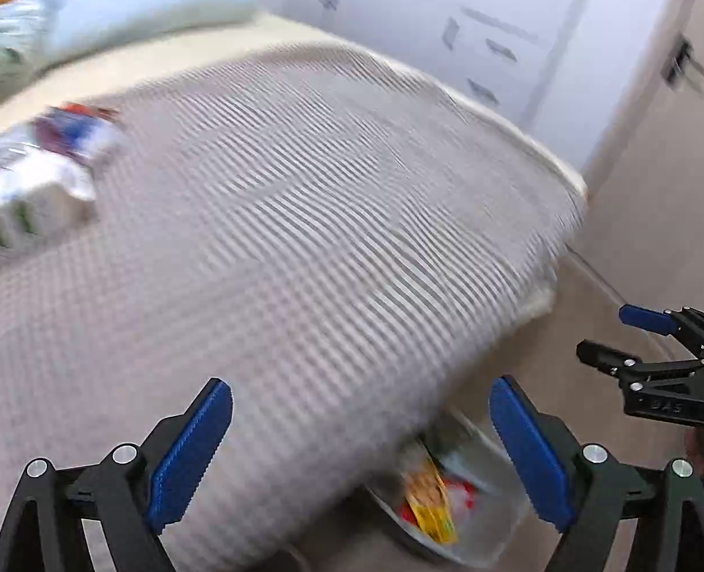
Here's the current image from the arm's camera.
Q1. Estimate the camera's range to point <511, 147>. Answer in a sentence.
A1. Point <511, 147> sits about 63.1 cm away.

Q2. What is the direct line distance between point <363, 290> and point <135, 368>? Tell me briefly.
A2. Best guess: 19.2 cm.

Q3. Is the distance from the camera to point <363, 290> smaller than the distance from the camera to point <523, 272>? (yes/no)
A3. Yes.

